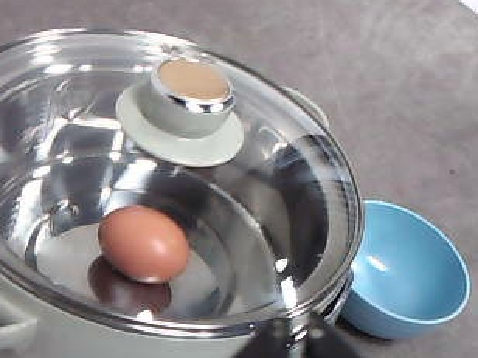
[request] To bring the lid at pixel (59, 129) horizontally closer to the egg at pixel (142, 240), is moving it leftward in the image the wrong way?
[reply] Yes.
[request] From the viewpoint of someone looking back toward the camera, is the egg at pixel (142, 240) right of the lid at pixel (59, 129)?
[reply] No.
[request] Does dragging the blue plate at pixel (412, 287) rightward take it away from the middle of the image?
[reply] Yes.
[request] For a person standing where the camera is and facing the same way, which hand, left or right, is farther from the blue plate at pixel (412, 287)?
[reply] Left.
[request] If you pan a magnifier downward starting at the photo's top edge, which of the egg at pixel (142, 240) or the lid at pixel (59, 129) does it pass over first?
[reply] The lid.
